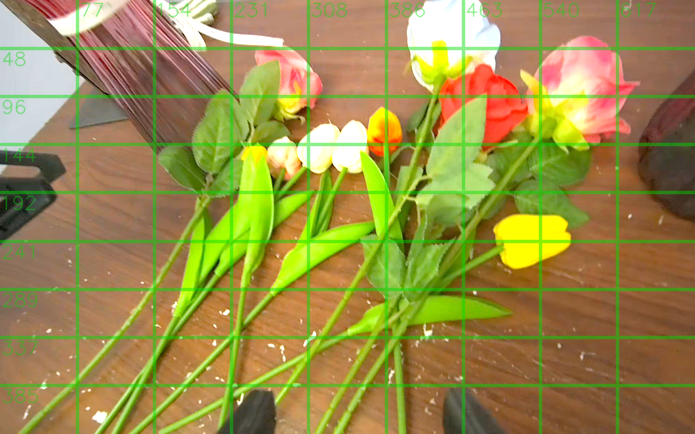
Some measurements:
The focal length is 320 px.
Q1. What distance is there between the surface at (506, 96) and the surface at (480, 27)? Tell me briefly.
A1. Just about 0.074 meters.

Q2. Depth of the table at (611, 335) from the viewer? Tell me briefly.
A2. Depth: 0.197 meters.

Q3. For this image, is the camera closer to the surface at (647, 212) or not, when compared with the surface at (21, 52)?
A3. Yep.

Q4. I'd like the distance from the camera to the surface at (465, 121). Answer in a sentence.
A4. I'd say 0.226 meters.

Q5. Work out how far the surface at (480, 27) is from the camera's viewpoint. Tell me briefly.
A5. About 0.268 meters from the camera.

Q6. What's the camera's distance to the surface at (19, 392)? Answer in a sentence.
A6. Its depth is about 0.293 meters.

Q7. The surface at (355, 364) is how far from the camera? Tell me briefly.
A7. Estimated at 0.213 meters.

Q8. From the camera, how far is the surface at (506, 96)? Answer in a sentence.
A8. The camera is 0.232 meters from the surface at (506, 96).

